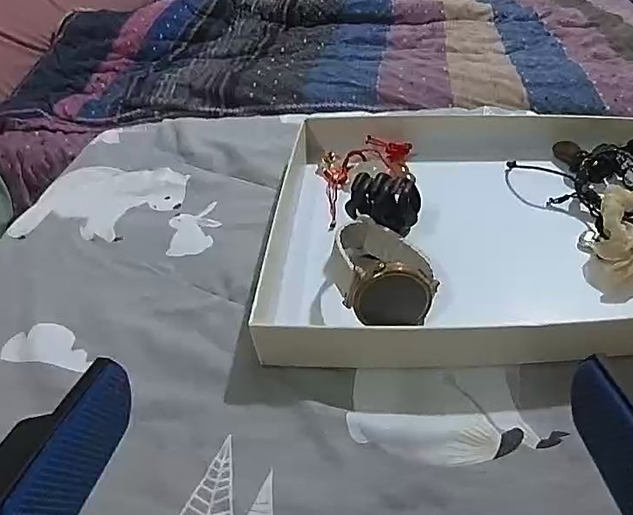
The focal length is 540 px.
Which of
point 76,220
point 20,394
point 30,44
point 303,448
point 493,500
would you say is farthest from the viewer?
point 30,44

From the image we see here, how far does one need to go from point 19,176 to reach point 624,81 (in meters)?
1.44

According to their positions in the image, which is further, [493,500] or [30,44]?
[30,44]

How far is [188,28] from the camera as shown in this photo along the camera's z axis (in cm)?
151.6

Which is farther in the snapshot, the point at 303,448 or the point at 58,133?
the point at 58,133

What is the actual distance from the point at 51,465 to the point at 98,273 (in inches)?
12.08

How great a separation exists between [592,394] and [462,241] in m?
0.27

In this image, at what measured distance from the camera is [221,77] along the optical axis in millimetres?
1209

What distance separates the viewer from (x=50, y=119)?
1226 mm

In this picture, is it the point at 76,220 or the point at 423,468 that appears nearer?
the point at 423,468

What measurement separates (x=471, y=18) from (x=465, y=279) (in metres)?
1.41

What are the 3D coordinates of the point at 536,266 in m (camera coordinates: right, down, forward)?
(0.143, 0.007, 0.333)

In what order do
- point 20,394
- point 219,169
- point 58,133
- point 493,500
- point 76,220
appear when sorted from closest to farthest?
point 493,500
point 20,394
point 76,220
point 219,169
point 58,133

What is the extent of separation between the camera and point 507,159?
432 mm

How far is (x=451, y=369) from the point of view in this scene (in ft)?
0.91

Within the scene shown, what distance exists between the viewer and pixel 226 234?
389mm

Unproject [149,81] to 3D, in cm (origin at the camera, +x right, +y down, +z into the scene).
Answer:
(-42.8, -43.7, 127.3)

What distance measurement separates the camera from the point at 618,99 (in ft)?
3.21

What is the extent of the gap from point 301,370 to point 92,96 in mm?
1280

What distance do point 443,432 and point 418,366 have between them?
0.137 ft

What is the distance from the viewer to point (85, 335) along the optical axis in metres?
0.32

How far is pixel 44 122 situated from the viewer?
122.3 centimetres

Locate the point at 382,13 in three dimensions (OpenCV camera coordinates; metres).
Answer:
(0.196, -0.732, 1.503)
